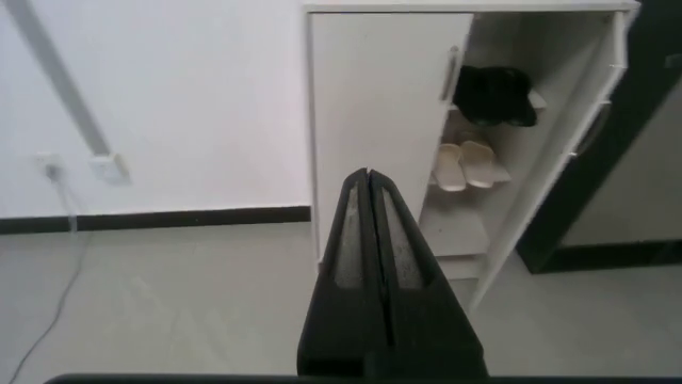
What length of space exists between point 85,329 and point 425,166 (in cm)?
103.5

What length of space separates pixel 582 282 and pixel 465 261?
0.387 meters

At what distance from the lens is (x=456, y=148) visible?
0.927m

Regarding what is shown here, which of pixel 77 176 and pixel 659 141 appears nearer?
pixel 659 141

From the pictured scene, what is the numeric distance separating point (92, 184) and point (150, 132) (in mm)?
304

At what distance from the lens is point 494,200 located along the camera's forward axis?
100.2 cm

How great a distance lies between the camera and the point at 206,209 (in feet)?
3.879

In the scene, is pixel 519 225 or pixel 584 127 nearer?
pixel 584 127

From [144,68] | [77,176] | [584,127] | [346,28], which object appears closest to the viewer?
[346,28]

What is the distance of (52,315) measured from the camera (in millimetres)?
1012

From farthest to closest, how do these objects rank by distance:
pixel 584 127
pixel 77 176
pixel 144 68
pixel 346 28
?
pixel 77 176
pixel 144 68
pixel 584 127
pixel 346 28

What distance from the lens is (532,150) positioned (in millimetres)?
814

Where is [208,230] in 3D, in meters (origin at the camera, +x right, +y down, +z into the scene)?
(-0.454, 0.123, 1.205)

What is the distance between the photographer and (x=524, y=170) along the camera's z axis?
84.4 cm

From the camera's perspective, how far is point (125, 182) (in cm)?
108.2

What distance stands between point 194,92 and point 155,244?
22.28 inches

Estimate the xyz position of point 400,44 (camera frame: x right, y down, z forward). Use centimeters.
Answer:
(9.4, -23.6, 54.8)

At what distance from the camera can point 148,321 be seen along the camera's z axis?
39.32 inches

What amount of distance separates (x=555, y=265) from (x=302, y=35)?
105.6 centimetres

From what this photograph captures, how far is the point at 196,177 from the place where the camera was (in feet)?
3.558

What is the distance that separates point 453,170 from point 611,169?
350 millimetres

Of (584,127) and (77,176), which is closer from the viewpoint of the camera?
(584,127)

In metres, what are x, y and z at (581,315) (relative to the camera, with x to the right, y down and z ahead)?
(0.725, 0.361, 1.041)
